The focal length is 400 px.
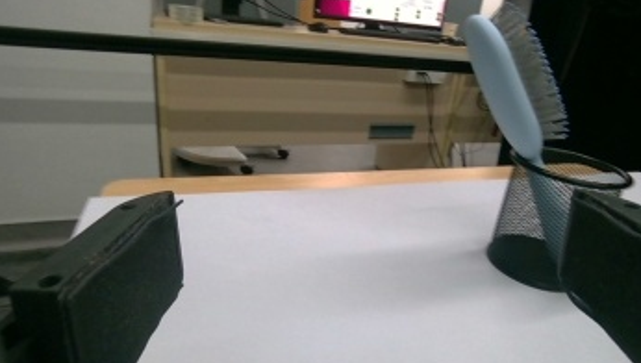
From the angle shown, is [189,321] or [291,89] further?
[291,89]

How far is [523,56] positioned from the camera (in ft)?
0.919

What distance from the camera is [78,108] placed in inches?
49.57

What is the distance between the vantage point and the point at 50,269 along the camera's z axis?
0.061m

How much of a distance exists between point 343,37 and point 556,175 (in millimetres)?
1284

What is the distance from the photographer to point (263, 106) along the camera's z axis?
148.3 centimetres

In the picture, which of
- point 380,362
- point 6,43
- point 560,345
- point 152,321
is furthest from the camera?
point 6,43

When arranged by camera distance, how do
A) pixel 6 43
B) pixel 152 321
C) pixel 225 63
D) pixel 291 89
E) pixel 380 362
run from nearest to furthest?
pixel 152 321, pixel 380 362, pixel 6 43, pixel 225 63, pixel 291 89

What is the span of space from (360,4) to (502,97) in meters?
1.631

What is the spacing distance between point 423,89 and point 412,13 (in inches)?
16.74

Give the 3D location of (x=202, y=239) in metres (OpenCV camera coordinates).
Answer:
(-0.102, 0.051, 0.350)

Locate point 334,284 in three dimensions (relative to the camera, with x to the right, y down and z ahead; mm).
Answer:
(11, 79, 310)

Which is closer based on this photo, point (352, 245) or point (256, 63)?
point (352, 245)

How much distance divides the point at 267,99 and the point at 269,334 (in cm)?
129.4

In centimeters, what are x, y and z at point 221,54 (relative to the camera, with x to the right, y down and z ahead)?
(-26.0, -33.3, 105.8)

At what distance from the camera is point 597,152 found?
153.7 centimetres

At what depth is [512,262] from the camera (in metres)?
0.337

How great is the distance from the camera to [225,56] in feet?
3.477

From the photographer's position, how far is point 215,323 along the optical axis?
0.260 metres

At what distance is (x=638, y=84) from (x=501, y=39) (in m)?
1.493

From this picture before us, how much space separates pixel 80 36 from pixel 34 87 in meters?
0.396

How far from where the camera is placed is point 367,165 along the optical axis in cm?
236.4

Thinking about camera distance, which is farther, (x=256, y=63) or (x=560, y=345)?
(x=256, y=63)
